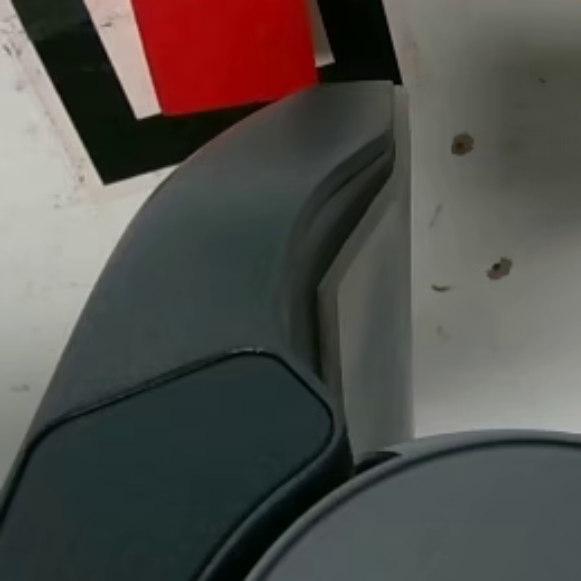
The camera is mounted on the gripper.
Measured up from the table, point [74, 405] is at 7.3 in.
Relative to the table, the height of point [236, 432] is 7.6 in.
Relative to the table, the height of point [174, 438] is 7.6 in.
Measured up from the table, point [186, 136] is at 0.0 in.
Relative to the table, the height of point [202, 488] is 7.8 in.
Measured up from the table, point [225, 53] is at 1.6 in.
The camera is 9.6 in above the table.
